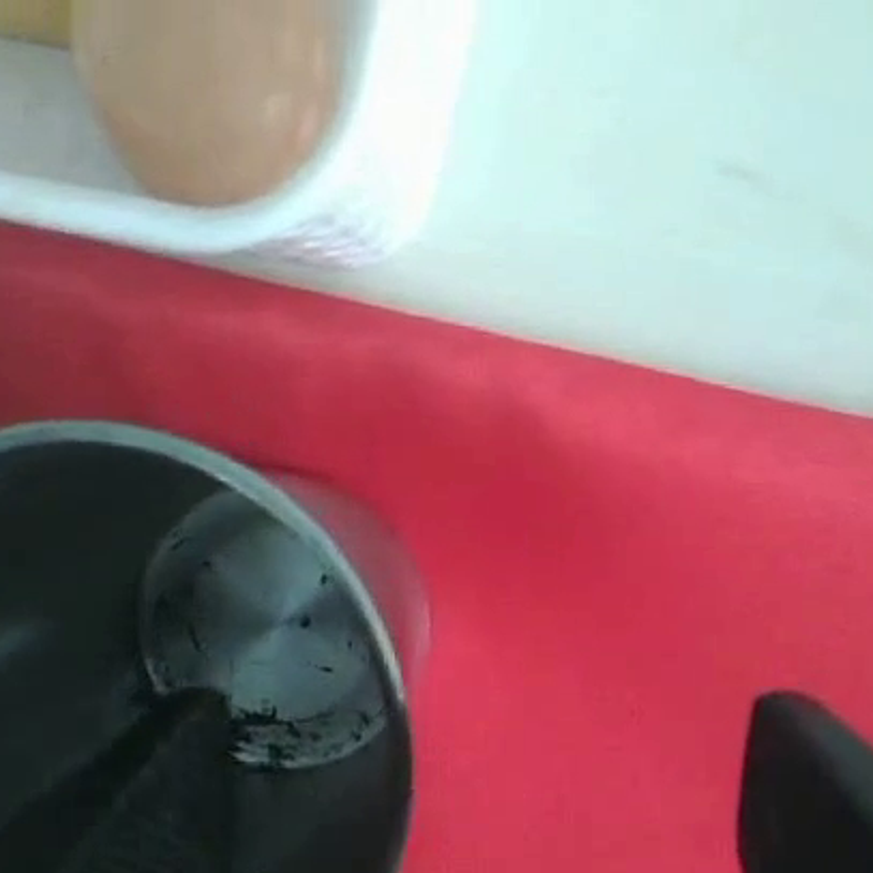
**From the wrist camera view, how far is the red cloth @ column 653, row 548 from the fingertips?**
7 centimeters

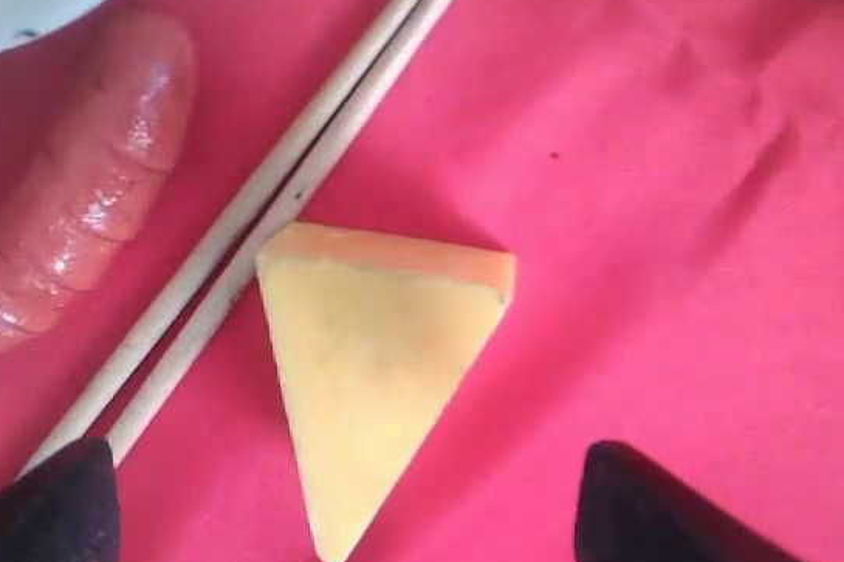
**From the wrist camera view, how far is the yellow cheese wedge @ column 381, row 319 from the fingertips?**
4 centimeters

